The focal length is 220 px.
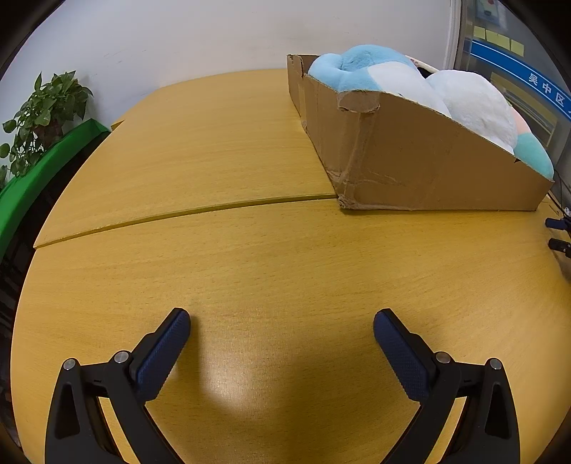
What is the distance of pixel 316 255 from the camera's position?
0.141 metres

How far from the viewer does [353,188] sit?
0.141m

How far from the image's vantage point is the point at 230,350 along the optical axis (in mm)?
105

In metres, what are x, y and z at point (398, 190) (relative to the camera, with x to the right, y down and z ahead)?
(0.086, -0.042, 0.143)

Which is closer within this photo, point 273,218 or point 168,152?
point 273,218

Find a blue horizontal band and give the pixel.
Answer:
(527, 76)

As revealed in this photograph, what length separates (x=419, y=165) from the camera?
121mm

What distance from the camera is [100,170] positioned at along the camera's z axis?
0.226m

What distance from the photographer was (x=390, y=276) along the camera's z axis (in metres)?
0.131

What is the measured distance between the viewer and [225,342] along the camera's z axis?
0.353 ft

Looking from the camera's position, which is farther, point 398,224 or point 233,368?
point 398,224

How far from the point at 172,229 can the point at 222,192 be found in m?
0.053

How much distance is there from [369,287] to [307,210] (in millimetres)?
73

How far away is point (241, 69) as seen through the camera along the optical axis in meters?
0.635

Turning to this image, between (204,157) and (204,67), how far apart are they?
72.8cm

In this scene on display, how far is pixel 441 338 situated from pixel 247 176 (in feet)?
0.652

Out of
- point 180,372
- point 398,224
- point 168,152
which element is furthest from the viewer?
point 168,152

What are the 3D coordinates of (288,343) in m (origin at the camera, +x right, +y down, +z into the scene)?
(0.004, 0.051, 0.108)
